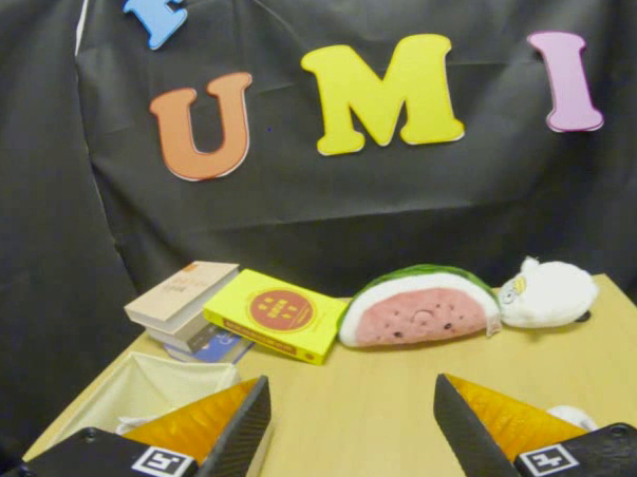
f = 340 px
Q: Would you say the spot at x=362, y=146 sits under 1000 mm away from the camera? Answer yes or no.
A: yes
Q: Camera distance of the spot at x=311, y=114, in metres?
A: About 0.773 m from the camera.
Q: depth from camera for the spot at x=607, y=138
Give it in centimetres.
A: It's roughly 59.0 cm from the lens.
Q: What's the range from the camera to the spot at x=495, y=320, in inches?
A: 21.2 in, roughly.
